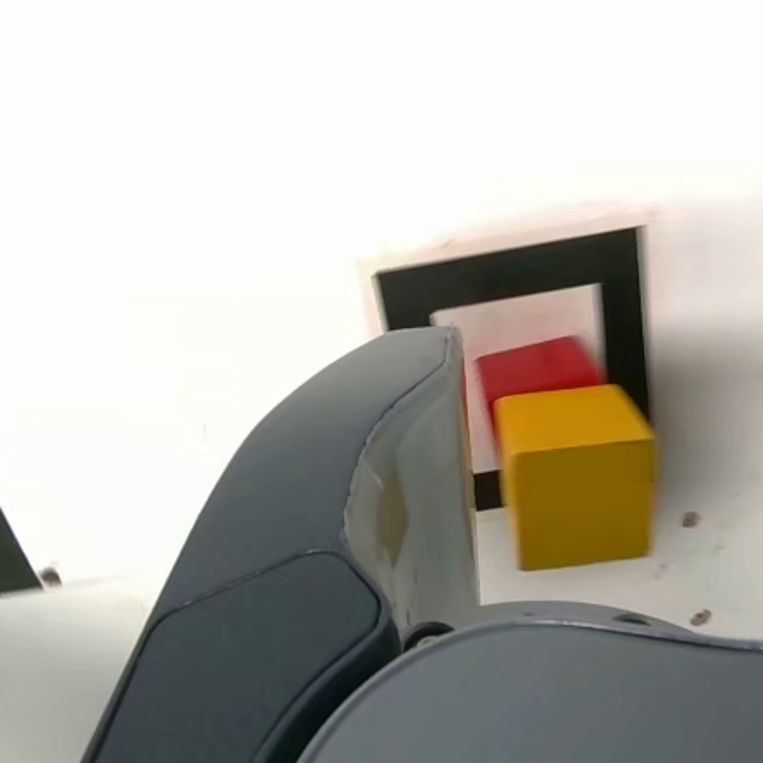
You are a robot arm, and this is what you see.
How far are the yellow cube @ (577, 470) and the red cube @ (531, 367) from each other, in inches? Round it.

2 inches.

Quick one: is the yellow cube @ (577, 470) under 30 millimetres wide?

No.

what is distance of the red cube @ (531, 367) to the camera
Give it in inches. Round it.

10 inches.

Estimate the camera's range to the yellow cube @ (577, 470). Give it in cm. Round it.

20 centimetres.

